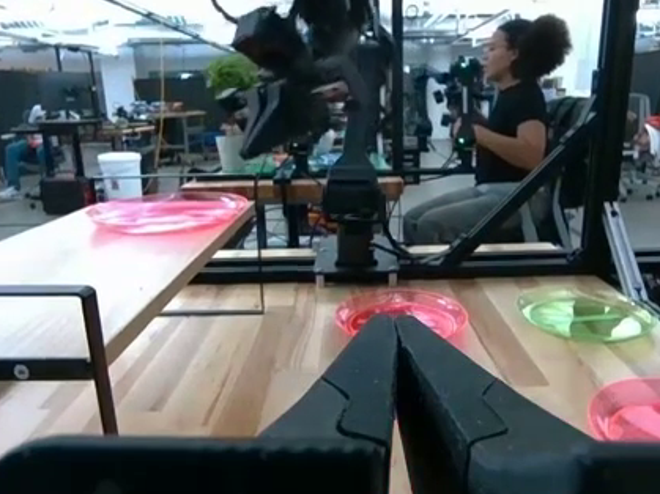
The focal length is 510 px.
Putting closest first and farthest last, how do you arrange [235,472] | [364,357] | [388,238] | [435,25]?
[235,472] → [364,357] → [388,238] → [435,25]

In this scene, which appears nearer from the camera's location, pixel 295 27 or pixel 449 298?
pixel 295 27

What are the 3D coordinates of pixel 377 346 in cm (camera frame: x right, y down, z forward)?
(0.8, 1.7, 8.6)

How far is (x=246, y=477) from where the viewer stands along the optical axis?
0.114 ft

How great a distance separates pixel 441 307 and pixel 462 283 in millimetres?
113

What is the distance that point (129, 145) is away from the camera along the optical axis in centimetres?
480.0

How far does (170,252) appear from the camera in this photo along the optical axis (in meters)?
0.43

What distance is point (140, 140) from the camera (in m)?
4.80

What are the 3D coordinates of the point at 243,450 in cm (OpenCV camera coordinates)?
(-0.6, 1.4, 3.5)

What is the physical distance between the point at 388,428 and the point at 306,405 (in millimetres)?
11

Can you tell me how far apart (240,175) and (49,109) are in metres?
3.61

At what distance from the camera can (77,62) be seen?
4.69m

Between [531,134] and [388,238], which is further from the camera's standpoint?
[531,134]

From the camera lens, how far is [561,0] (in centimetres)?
423.2

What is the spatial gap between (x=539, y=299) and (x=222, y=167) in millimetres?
1681

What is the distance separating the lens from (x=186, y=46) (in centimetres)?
466.7

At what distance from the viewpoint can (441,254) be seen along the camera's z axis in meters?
0.78

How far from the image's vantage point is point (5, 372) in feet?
0.83

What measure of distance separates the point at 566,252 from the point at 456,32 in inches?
155.38

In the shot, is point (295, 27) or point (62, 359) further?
point (295, 27)

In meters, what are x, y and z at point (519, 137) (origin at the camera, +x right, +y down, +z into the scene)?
(0.640, -0.370, 1.694)

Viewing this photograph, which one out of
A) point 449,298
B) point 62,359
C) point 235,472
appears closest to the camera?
point 235,472

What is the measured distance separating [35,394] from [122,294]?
254mm
